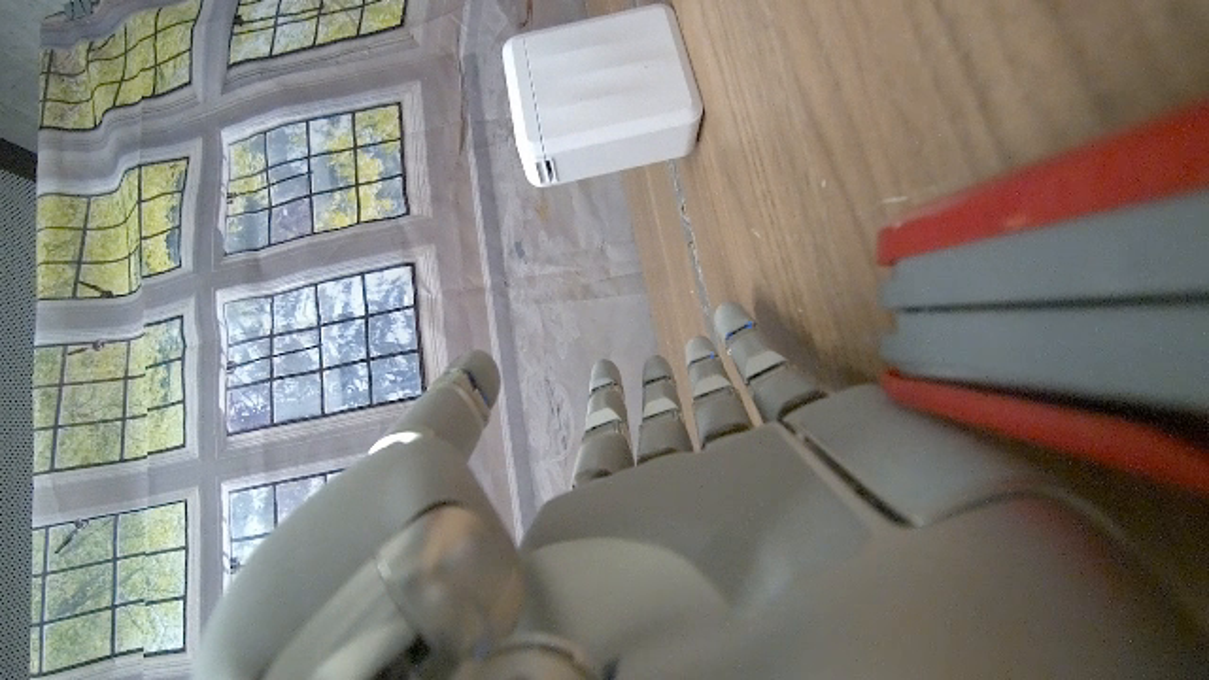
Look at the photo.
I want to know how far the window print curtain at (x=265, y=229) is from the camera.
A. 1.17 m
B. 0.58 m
B
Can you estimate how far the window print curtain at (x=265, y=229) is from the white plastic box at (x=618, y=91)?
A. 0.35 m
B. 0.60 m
B
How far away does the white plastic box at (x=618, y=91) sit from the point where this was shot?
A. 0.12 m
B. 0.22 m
B
